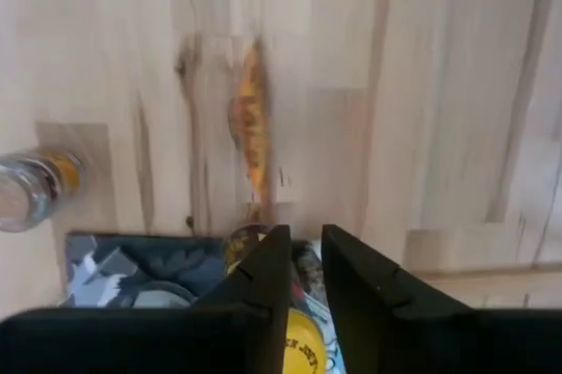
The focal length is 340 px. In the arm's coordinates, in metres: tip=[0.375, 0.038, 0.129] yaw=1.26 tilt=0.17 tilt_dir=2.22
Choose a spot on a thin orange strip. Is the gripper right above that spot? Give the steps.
Thin orange strip: at (254, 118)
Spot straight below the gripper: (270, 171)
Gap right in the image ≈ -0.011 m
Gap up in the image ≈ 0.036 m
Image right, in the arm's axes = (cos(yaw), sin(yaw)) = (cos(1.26), sin(1.26)) = (0.306, 0.952)
Image up, in the arm's axes = (-sin(yaw), cos(yaw)) = (-0.952, 0.306)
Move = gap right × image right + gap up × image up = -0.011 × (0.306, 0.952) + 0.036 × (-0.952, 0.306) = (-0.038, 0.001) m
New position = tip + move = (0.375, 0.038) + (-0.038, 0.001) = (0.337, 0.039) m
Length of the move = √((-0.038)² + 0.001²) = 0.038 m
Lined up (within 0.02 m)? 0.038 ≥ 0.02, so no
